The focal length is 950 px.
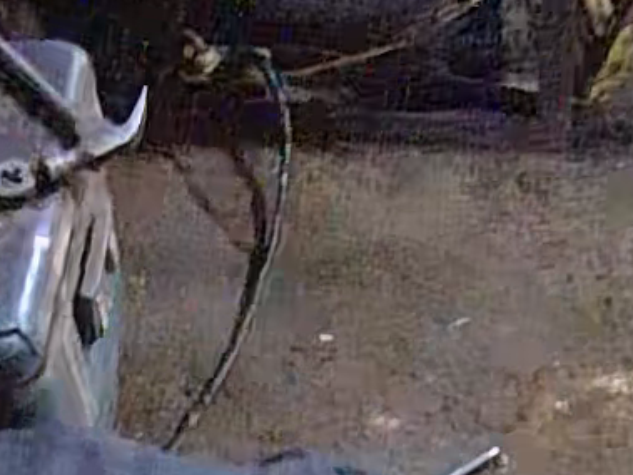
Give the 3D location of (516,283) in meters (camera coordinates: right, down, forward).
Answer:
(0.222, 0.052, 1.132)

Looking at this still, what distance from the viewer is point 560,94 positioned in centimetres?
126.7

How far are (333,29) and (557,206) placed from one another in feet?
1.18

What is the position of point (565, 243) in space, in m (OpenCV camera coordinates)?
(0.285, 0.006, 1.173)

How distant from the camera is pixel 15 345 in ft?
1.97

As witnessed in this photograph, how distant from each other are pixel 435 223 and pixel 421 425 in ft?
0.88

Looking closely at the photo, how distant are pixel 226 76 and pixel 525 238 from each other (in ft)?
1.49

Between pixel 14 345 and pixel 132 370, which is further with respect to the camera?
pixel 132 370

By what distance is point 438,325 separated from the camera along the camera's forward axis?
3.580ft

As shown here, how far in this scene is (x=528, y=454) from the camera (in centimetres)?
100.5

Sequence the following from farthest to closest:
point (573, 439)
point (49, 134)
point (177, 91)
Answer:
point (177, 91) > point (573, 439) > point (49, 134)

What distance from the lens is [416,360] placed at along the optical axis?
1065mm

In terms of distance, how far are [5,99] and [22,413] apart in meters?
0.26

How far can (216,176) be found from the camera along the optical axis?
1.19 meters

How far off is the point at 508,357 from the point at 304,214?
0.29 m

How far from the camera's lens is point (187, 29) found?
1.27 meters

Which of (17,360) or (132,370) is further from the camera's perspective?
(132,370)

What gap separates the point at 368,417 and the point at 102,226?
385 millimetres

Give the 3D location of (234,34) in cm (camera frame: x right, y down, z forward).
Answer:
(-11.3, -27.4, 127.3)

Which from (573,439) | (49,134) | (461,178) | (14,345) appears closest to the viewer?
(14,345)

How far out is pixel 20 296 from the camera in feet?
2.02

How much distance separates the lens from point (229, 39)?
50.26 inches

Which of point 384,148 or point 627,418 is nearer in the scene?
point 627,418
